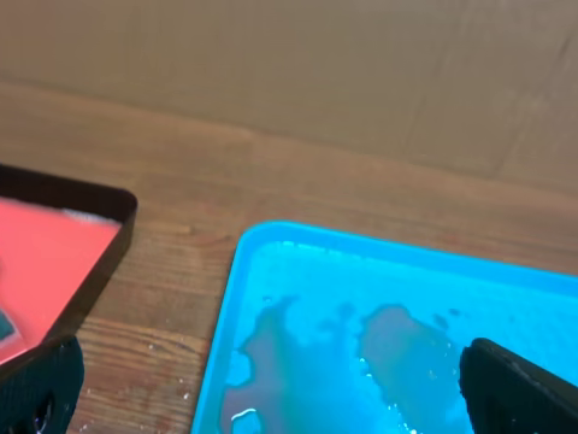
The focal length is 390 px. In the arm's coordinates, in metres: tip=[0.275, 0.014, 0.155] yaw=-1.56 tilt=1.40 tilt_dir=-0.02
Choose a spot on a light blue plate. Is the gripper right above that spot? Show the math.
Light blue plate: at (353, 314)
Spot straight below the gripper: below the image
Error right in the image ≈ 0.098 m
Error up in the image ≈ 0.159 m
Image right, in the arm's axes = (cos(yaw), sin(yaw)) = (cos(-1.56), sin(-1.56)) = (0.011, -1.000)
Image up, in the arm's axes = (-sin(yaw), cos(yaw)) = (1.000, 0.011)
Move = error right × image right + error up × image up = 0.098 × (0.011, -1.000) + 0.159 × (1.000, 0.011) = (0.160, -0.096) m
Goal = tip + move = (0.275, 0.014) + (0.160, -0.096) = (0.435, -0.082) m
Length of the move = √(0.160² + (-0.096)²) = 0.187 m
Lined up (within 0.02 m)? 0.187 ≥ 0.02, so no
